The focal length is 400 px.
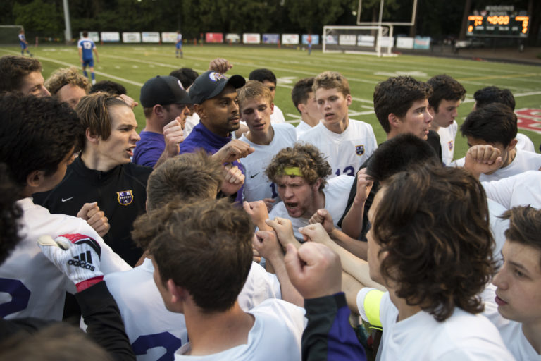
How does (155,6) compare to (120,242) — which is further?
(155,6)

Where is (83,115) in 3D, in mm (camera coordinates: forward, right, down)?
(2834, -1318, -459)

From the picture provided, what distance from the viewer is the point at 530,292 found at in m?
1.63

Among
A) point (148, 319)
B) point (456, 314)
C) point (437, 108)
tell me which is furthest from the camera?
point (437, 108)

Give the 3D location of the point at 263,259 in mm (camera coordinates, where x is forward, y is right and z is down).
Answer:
(2918, -54, 570)

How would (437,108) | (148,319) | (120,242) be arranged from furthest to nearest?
(437,108) → (120,242) → (148,319)

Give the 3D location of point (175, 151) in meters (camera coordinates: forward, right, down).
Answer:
(3.15, -0.75, -0.22)

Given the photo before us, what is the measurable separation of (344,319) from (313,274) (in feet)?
0.61

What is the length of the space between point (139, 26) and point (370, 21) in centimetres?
3344

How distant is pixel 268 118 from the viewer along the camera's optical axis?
4266 mm

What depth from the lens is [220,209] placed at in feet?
5.02

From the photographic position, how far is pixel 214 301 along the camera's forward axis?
1426 millimetres

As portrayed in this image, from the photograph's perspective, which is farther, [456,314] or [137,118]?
[137,118]

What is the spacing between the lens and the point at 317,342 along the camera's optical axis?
4.60 feet

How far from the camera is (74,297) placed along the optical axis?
2.20 meters

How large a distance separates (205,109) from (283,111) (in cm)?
941

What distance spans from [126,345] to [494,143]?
3.35 m

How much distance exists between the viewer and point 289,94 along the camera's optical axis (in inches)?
612

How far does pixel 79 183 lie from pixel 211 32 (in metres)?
60.5

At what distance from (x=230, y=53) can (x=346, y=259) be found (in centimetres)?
3494

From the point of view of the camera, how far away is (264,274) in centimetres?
210

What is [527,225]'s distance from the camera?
1.70 meters

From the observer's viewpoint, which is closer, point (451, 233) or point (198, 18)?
point (451, 233)
